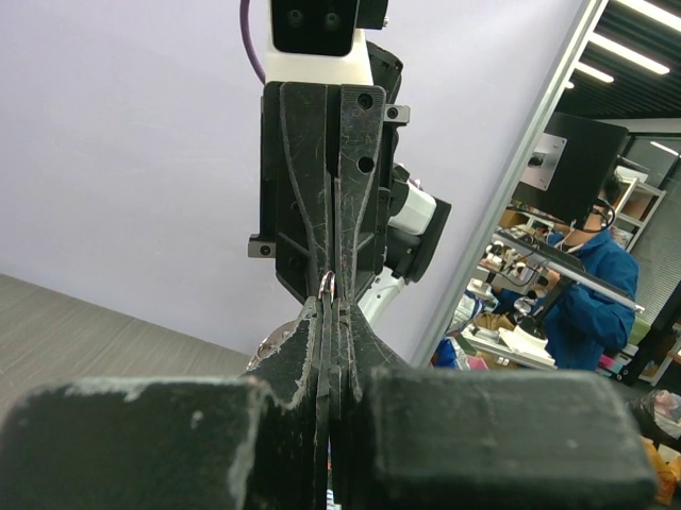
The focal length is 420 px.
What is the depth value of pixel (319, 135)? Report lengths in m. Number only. 0.195
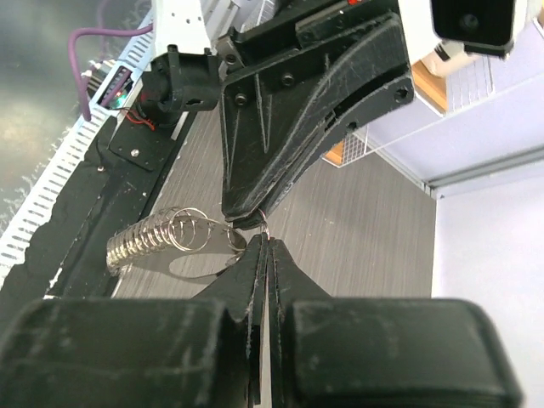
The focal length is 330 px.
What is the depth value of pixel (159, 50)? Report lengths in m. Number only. 0.396
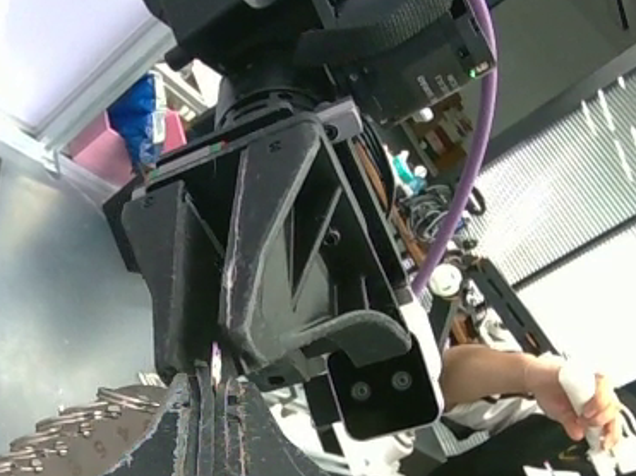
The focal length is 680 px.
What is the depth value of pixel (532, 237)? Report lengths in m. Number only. 4.425
